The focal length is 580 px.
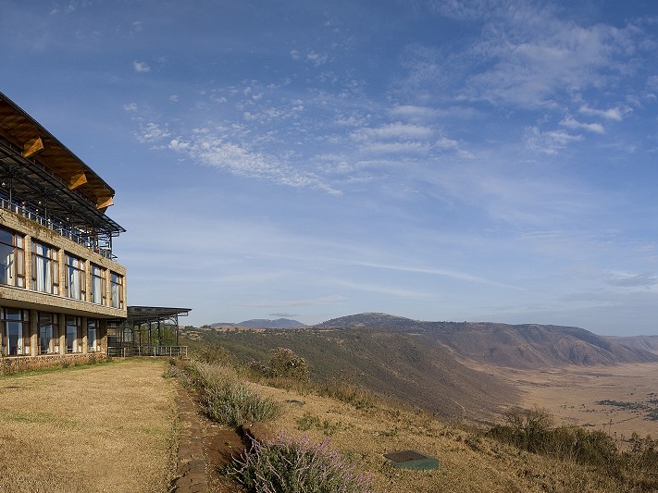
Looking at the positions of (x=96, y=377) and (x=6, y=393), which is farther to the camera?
(x=96, y=377)

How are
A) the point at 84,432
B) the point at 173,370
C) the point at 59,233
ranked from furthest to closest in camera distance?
the point at 59,233, the point at 173,370, the point at 84,432

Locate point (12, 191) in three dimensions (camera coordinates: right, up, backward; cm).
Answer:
(-1719, 301, -3039)

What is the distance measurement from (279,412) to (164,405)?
3.11m

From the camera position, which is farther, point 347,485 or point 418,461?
point 418,461

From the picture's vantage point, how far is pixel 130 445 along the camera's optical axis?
10224 millimetres

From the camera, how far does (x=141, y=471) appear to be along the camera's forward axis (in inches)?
343

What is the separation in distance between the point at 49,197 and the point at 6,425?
24.5 metres

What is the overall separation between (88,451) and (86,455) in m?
0.25

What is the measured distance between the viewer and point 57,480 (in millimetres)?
7602

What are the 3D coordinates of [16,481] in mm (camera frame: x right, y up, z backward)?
(-4024, -3018, -7237)

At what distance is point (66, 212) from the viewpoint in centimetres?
3555

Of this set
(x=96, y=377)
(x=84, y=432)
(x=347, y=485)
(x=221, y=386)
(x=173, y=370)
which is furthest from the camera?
(x=173, y=370)

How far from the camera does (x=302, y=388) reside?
86.7 feet

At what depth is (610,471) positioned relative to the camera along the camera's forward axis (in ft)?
46.5

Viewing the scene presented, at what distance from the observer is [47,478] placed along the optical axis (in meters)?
7.59

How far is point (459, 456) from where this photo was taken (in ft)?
44.6

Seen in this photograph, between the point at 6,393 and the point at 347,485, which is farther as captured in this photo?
the point at 6,393

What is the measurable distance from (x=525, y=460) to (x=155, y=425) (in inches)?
344

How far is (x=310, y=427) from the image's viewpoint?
46.4ft

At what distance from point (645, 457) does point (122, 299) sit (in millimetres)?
34795

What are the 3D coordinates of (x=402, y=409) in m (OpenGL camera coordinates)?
(2.97, -6.73, -24.28)

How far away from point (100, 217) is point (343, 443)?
98.7 feet
